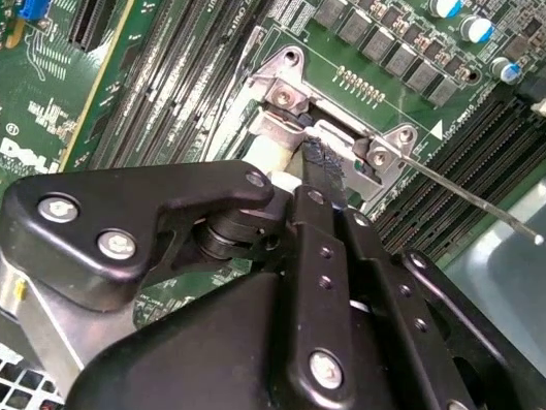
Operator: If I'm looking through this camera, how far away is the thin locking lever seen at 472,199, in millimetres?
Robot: 123 millimetres
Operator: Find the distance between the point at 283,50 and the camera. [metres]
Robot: 0.149 metres
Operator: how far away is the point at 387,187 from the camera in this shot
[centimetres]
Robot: 17.6 centimetres
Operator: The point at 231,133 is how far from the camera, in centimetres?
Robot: 16.7 centimetres
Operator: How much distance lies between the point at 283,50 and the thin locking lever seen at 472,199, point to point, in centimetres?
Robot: 8.3 centimetres
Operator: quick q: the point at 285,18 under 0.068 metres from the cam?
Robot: nope
